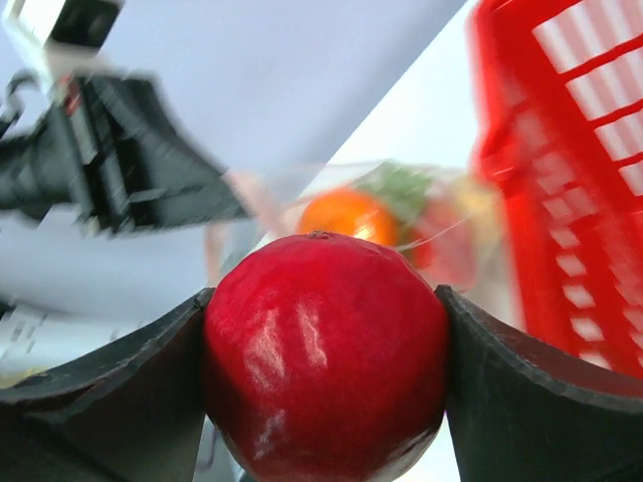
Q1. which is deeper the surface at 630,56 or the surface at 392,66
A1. the surface at 392,66

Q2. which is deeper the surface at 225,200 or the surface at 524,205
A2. the surface at 225,200

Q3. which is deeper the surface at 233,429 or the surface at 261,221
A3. the surface at 261,221

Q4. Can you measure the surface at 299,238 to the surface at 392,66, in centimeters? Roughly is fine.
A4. 78 centimeters

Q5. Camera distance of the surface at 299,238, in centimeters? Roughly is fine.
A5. 12 centimeters

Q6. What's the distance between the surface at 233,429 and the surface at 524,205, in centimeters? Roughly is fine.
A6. 15 centimeters

